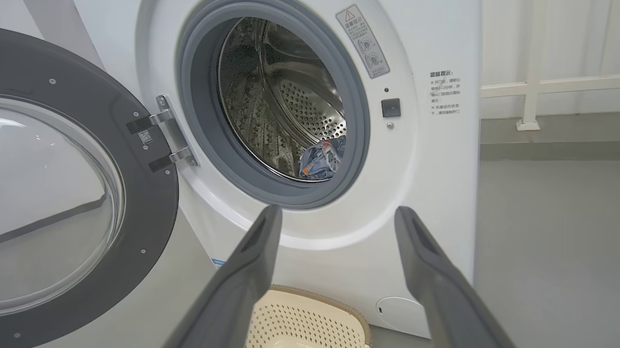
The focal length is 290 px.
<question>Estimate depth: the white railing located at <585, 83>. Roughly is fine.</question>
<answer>0.92 m</answer>
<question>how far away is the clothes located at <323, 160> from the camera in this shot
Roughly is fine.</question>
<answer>0.57 m</answer>
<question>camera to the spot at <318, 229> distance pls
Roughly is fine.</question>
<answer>0.52 m</answer>
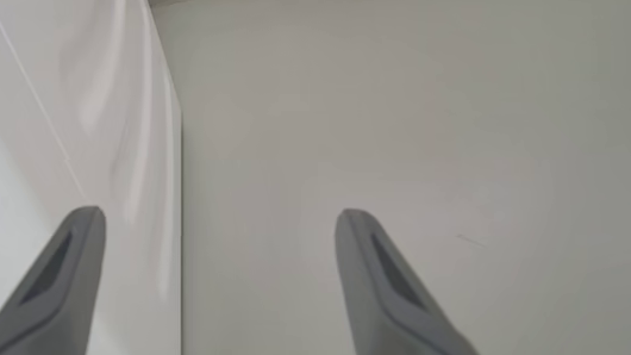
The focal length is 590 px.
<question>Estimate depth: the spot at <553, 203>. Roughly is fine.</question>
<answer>0.63 m</answer>
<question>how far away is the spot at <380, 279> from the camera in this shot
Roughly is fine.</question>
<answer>0.09 m</answer>
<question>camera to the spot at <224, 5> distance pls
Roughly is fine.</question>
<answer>1.02 m</answer>
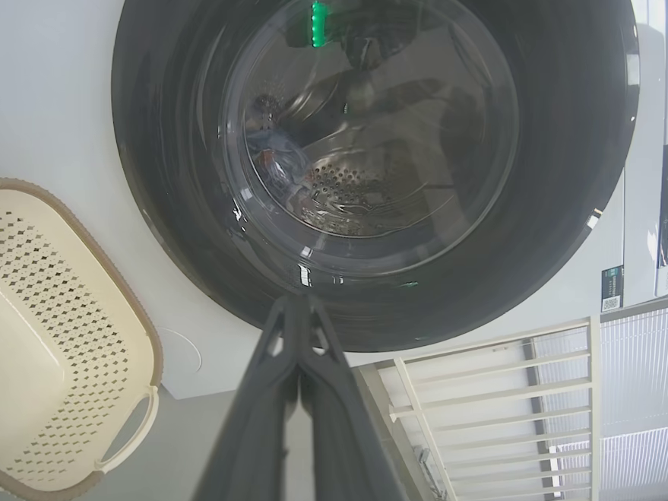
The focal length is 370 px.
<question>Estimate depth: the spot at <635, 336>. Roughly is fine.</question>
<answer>1.55 m</answer>
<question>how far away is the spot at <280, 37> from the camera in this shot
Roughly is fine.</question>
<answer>0.36 m</answer>
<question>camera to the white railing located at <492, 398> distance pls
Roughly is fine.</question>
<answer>1.79 m</answer>
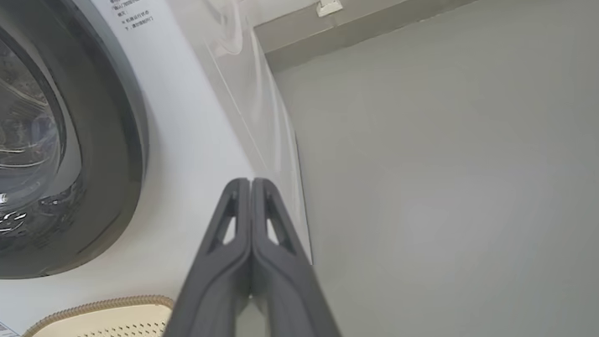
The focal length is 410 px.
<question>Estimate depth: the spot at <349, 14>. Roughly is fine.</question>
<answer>1.23 m</answer>
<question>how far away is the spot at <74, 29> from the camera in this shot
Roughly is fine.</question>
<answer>0.32 m</answer>
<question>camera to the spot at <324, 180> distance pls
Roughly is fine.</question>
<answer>0.83 m</answer>
